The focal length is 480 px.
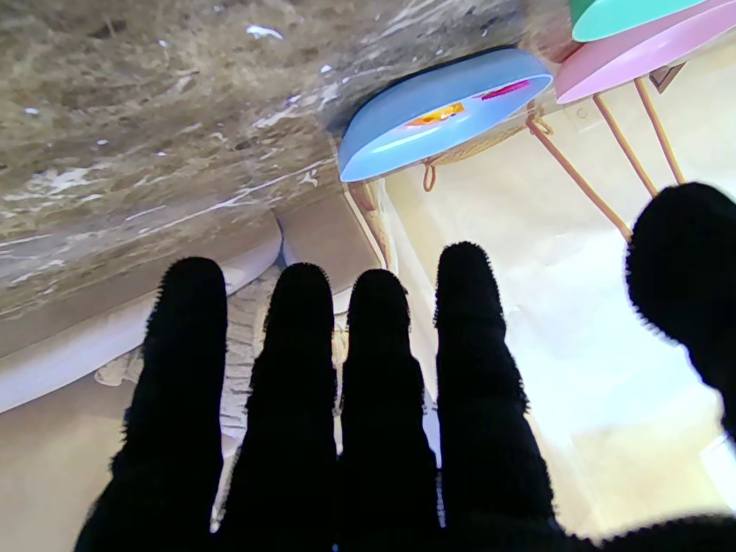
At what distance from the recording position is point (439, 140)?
0.353 metres

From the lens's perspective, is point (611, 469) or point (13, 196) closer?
point (13, 196)

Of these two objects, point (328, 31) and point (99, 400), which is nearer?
point (328, 31)

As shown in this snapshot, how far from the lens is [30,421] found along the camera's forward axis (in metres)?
0.487

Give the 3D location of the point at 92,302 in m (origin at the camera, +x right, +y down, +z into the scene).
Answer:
(-0.286, 0.027, 0.491)

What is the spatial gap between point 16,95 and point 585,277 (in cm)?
63.6

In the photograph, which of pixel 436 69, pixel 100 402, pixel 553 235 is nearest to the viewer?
pixel 436 69

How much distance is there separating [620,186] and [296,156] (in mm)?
539

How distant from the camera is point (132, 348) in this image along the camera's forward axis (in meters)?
0.521

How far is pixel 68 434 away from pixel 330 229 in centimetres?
35.1

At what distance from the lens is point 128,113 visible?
0.174m

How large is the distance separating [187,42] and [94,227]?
0.193 metres

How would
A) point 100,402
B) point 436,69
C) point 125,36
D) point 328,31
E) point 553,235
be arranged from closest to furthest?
point 125,36 < point 328,31 < point 436,69 < point 100,402 < point 553,235

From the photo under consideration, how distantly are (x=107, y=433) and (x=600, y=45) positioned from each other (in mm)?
549

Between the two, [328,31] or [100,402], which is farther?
[100,402]

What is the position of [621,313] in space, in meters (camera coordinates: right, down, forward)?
(0.332, 0.049, 0.632)

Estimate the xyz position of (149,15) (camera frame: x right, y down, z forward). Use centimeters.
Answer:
(-5.9, -7.0, 12.7)

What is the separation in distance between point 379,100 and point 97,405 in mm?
444

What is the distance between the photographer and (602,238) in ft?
2.136

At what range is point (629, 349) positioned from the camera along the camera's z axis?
2.054ft

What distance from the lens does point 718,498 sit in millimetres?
591

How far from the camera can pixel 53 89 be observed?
5.59 inches

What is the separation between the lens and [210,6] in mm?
133
